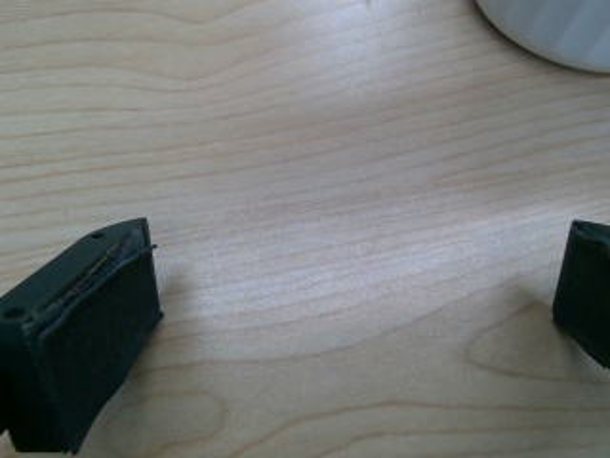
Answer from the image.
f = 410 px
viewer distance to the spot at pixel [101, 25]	14.1 cm
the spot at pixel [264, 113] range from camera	12.3 cm
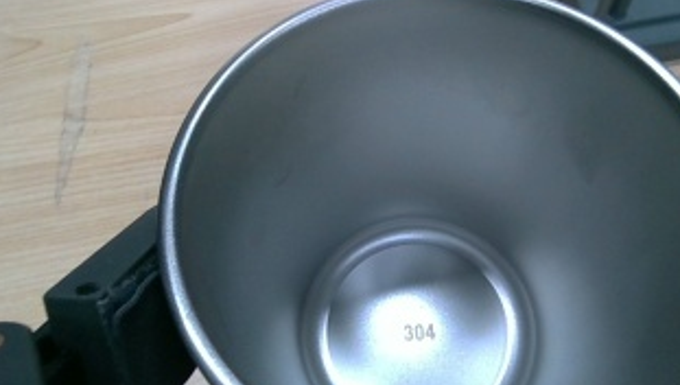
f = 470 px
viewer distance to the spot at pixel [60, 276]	18.4 cm
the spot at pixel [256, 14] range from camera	24.6 cm
